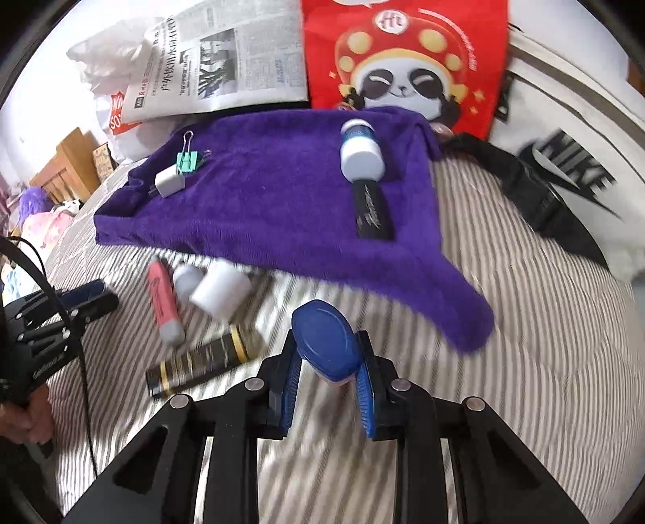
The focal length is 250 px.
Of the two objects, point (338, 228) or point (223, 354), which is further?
point (338, 228)

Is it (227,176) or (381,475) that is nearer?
(381,475)

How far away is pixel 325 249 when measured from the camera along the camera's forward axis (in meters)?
0.131

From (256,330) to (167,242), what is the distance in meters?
0.102

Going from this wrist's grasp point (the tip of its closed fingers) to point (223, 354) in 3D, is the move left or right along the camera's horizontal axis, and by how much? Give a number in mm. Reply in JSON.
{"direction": "left", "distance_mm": 61}

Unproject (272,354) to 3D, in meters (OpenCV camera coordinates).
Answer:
(-0.032, 0.046, 0.135)

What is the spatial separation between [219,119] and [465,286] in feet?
1.166

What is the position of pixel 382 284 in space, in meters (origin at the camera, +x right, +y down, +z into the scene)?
(0.031, 0.006, 0.140)

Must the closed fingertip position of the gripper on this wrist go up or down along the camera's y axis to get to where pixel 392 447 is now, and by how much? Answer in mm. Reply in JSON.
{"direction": "down", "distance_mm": 52}

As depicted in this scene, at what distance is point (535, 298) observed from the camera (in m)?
0.139

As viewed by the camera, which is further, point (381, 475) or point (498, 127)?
point (498, 127)

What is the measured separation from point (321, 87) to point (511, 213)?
0.847ft

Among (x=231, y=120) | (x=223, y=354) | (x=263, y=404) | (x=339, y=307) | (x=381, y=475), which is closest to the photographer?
(x=263, y=404)

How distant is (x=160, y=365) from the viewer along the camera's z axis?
0.402 ft

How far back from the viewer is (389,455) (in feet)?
0.325

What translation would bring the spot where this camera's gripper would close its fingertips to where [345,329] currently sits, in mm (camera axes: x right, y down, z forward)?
(6, -14, -31)

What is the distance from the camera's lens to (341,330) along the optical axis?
98mm

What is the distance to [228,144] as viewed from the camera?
27.9 centimetres

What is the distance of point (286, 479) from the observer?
0.094 meters

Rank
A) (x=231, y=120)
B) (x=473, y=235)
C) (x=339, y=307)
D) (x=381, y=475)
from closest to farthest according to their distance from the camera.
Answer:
(x=381, y=475)
(x=339, y=307)
(x=473, y=235)
(x=231, y=120)

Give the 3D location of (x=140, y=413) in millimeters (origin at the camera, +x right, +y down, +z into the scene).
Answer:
(-126, 94, 111)

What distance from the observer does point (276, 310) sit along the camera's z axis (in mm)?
151

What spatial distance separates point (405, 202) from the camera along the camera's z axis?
18.2 cm

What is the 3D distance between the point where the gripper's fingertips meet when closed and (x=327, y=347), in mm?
36

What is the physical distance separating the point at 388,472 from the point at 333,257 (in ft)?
0.392

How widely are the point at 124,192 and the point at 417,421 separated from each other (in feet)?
1.096

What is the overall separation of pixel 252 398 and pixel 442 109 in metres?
0.314
